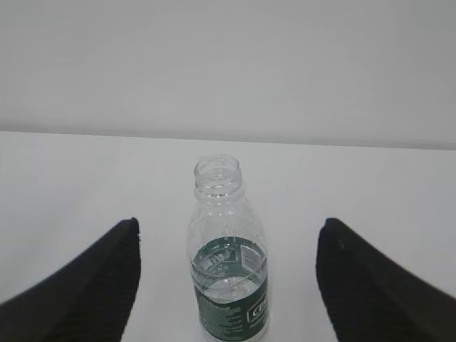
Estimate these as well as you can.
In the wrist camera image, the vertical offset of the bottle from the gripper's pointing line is 8 centimeters down.
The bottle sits 24 centimeters from the camera.
